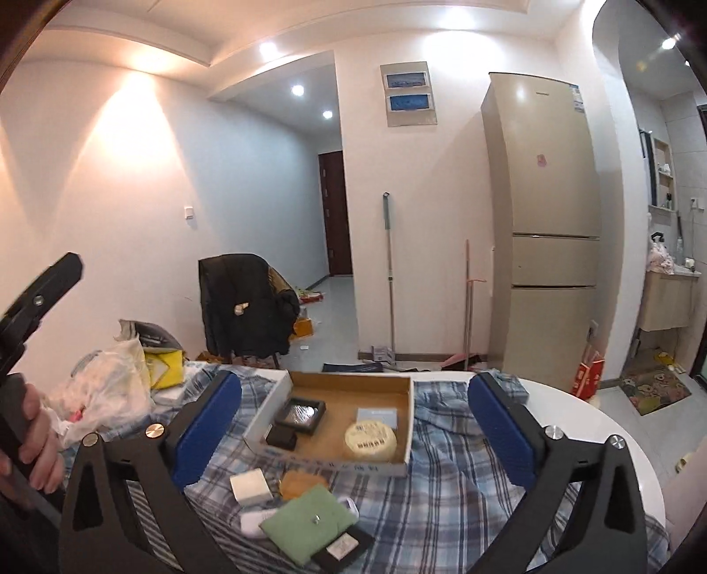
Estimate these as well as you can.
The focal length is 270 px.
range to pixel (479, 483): 264 mm
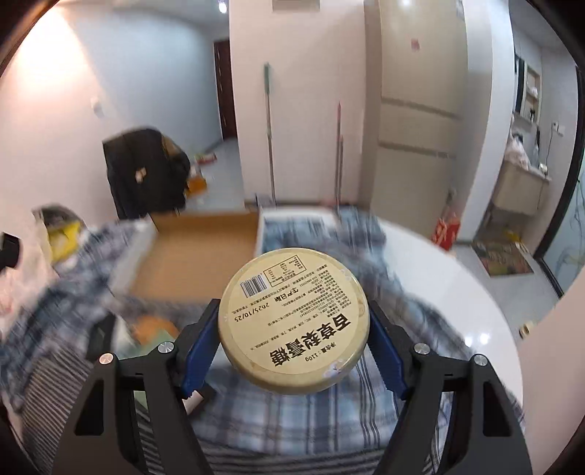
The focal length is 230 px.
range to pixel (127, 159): 1126 mm
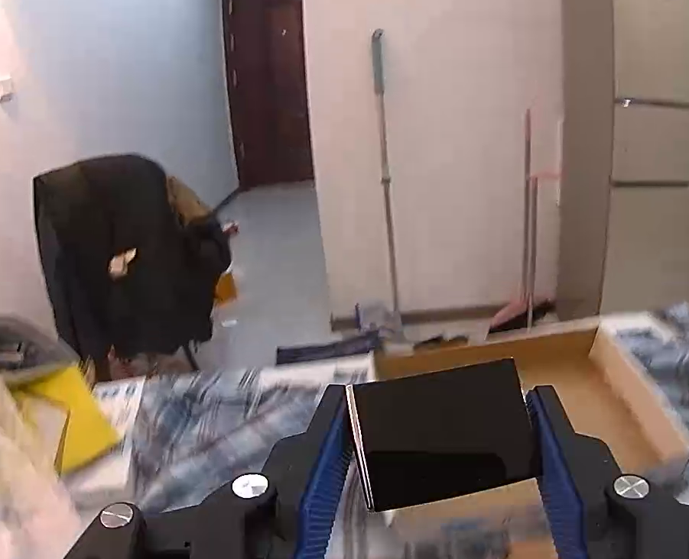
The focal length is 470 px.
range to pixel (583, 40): 1218 mm
